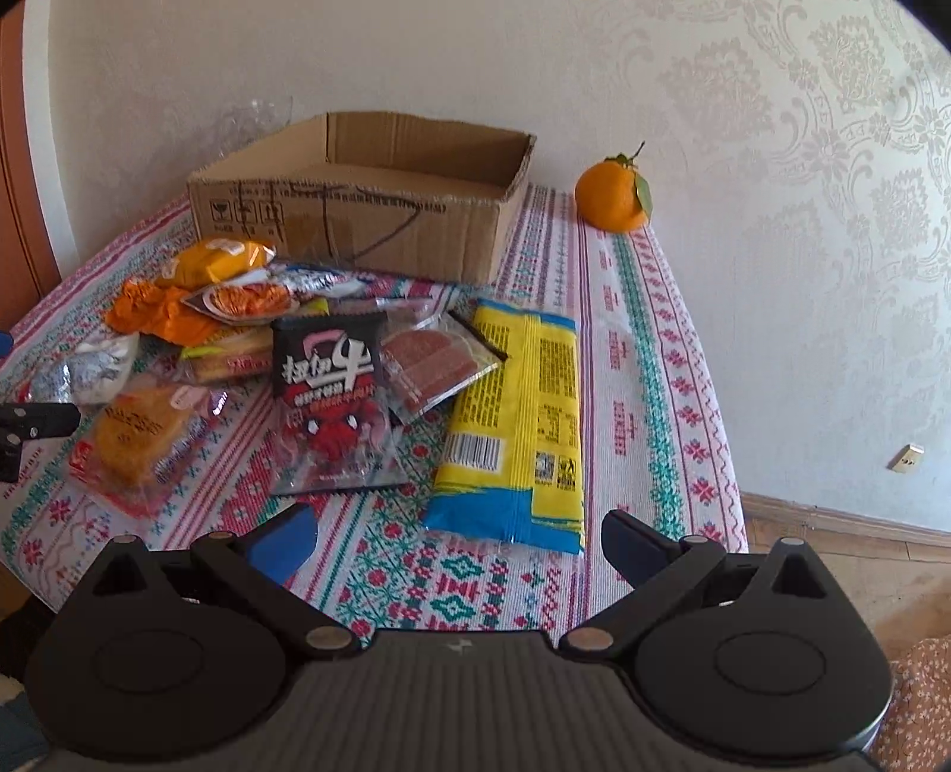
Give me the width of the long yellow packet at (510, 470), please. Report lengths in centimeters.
Somewhere near 6.2cm.

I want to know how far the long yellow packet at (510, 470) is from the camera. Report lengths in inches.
About 7.4in.

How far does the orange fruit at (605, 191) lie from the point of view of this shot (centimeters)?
About 40.1cm.

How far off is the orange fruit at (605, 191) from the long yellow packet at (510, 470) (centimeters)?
About 35.4cm.

